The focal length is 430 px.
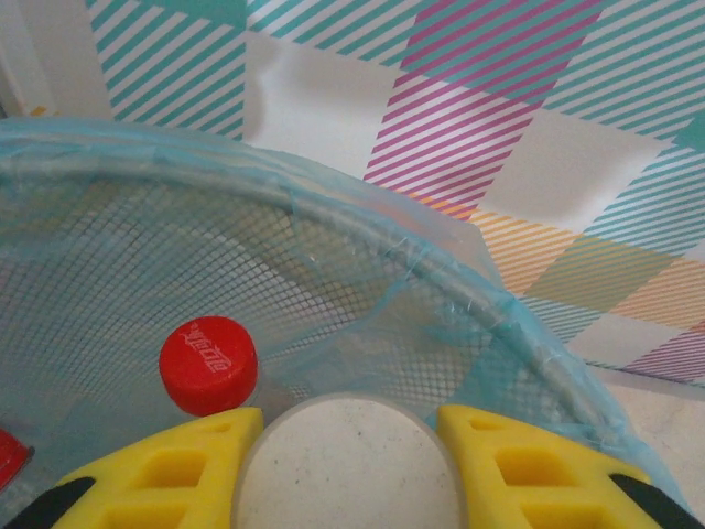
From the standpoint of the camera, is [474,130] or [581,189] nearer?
[474,130]

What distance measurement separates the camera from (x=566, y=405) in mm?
111

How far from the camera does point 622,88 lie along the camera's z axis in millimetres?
240

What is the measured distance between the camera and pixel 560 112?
25.6 centimetres

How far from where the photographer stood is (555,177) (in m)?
0.29

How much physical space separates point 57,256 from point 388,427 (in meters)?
0.11

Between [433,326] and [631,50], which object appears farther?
[631,50]

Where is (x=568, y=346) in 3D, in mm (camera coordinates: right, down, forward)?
(240, 87, 463)

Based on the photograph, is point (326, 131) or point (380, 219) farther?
point (326, 131)

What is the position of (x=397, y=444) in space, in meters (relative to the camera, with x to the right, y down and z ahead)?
(0.008, 0.029, 0.071)

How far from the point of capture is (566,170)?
0.29m

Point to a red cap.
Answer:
[208,363]

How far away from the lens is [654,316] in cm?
40.7

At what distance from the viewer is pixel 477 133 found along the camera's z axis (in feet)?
0.90

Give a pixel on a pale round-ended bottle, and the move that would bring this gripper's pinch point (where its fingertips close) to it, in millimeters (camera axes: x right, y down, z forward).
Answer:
(347, 474), offset (-1, -4, -29)

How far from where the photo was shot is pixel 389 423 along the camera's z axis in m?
0.07

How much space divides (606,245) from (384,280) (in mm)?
286

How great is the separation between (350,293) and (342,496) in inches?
3.30

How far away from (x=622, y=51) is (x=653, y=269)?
20.6 cm
